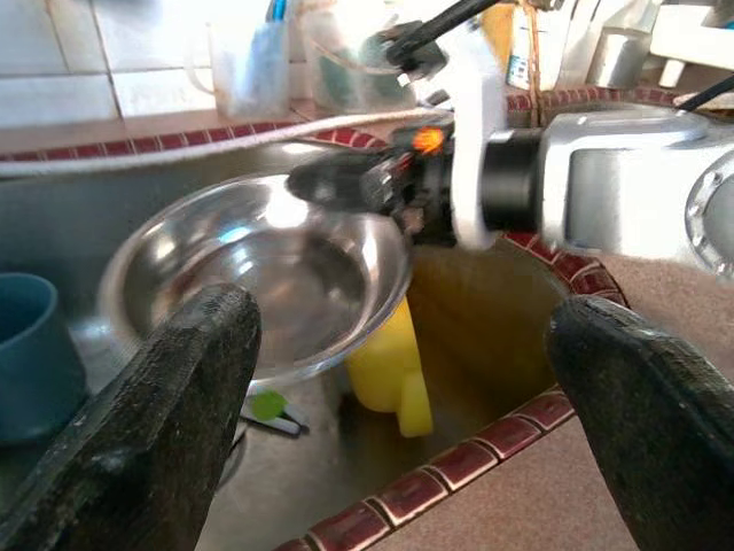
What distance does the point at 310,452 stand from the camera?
30.9cm

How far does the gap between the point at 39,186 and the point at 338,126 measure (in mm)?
231

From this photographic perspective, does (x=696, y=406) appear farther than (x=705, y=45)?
No

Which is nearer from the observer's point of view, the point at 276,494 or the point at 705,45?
the point at 276,494

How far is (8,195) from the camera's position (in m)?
0.313

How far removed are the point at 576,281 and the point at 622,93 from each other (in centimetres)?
54.1

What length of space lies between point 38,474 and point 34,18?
0.422 metres

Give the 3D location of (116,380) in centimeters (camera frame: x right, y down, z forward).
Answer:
(-3.6, 1.5, 6.6)

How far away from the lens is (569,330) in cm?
9.4

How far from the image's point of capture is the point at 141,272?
231mm

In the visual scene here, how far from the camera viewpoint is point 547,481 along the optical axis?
132 millimetres

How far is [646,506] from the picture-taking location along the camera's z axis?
70 millimetres

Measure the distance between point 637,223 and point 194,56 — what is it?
40.2 cm

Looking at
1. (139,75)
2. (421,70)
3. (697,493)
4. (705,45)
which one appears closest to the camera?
(697,493)

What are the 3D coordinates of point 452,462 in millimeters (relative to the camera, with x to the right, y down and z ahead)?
(25, 57, 139)

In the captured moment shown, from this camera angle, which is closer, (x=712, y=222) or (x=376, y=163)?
(x=712, y=222)

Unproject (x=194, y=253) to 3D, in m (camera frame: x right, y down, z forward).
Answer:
(-0.098, -0.011, 0.257)

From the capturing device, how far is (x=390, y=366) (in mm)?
289

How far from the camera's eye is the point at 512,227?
0.181 metres

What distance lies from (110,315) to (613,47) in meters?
0.690

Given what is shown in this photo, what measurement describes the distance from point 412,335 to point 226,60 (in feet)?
0.910

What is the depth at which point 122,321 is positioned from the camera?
19.9 cm

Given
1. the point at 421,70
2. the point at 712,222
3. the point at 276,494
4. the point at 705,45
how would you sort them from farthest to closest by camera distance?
the point at 705,45, the point at 276,494, the point at 421,70, the point at 712,222
